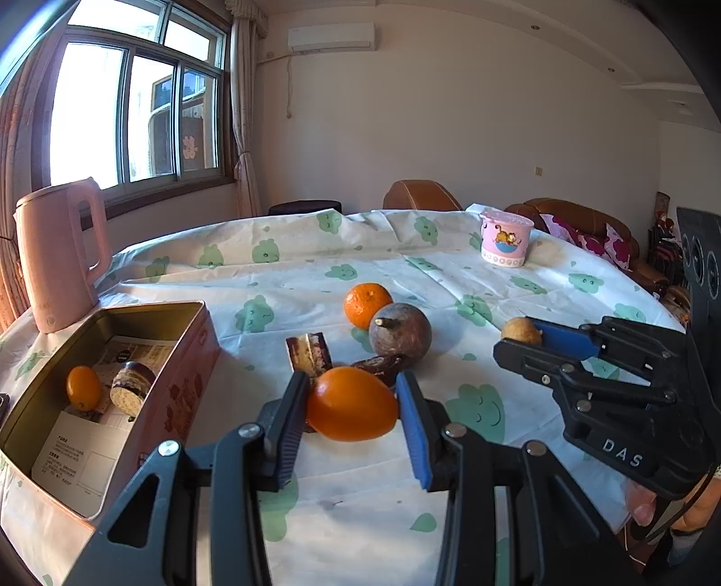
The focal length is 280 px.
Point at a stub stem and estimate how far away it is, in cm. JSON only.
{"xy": [384, 323], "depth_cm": 18.3}
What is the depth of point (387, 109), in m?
2.000
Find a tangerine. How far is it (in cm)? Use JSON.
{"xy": [366, 304], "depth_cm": 24.5}
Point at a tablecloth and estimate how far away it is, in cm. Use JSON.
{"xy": [294, 270], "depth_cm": 39.3}
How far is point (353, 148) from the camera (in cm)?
220.4
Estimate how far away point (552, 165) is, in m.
2.040
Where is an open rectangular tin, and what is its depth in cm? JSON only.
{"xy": [189, 356], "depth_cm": 16.8}
